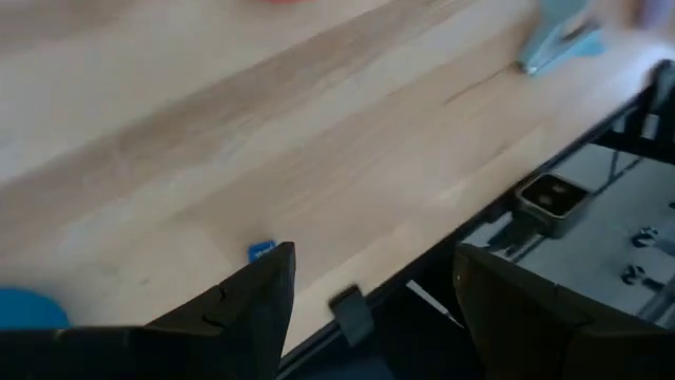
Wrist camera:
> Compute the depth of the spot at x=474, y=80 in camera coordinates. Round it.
about 0.23 meters
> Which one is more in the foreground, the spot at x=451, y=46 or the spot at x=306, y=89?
the spot at x=306, y=89
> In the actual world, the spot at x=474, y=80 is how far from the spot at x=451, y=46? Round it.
about 0.03 meters
